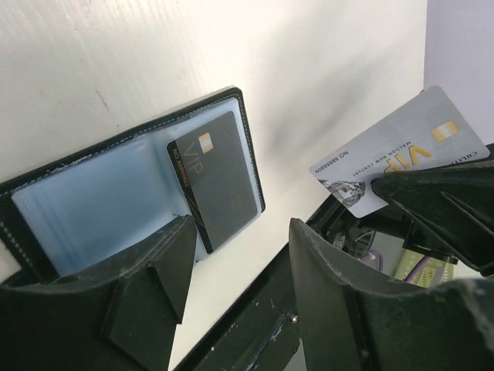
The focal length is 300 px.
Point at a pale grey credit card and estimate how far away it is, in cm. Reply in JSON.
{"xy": [426, 134], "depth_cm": 16.4}
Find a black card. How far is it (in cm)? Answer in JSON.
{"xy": [208, 158], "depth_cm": 19.6}
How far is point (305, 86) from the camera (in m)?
0.270
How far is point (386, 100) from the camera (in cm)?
41.3
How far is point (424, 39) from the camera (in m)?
0.474
